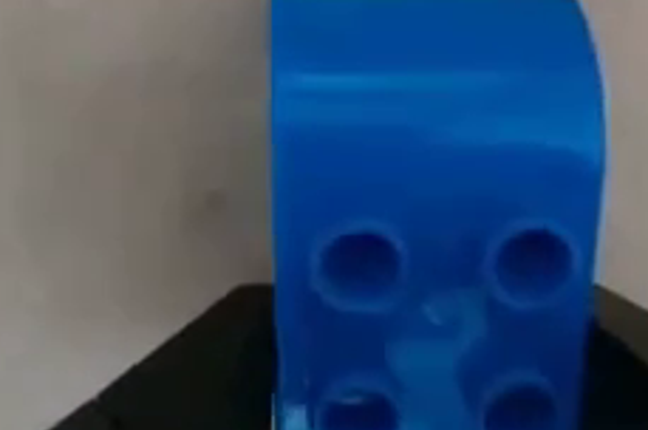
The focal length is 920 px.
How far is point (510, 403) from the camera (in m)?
0.090
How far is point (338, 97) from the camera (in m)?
0.081
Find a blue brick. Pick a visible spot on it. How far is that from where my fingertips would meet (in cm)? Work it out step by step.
Where the fingertips would meet: pixel (410, 319), depth ≈ 10.9 cm
Blue brick: pixel (440, 111), depth ≈ 8.1 cm
Ahead = object depth - fingertip depth = 8.1 - 10.9 = -2.8 cm
Right of the fingertips ≈ 0.0 cm
Down from the fingertips ≈ -2.3 cm
Total distance = √(ahead² + right² + down²) = √((-2.8)² + 0.0² + (-2.3)²) = 3.6 cm
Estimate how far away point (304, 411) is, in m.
0.088
